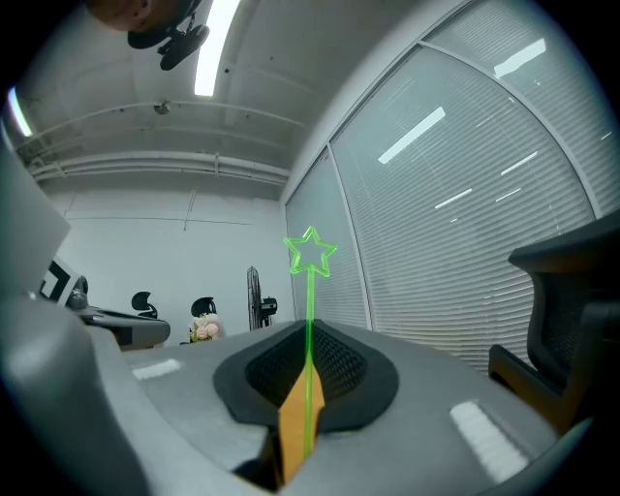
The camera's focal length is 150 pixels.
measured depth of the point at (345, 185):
1.059 metres
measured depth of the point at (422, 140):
0.540 metres
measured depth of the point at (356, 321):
0.909 metres
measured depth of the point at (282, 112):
1.749 metres
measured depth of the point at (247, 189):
2.251 metres
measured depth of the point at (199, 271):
1.580 metres
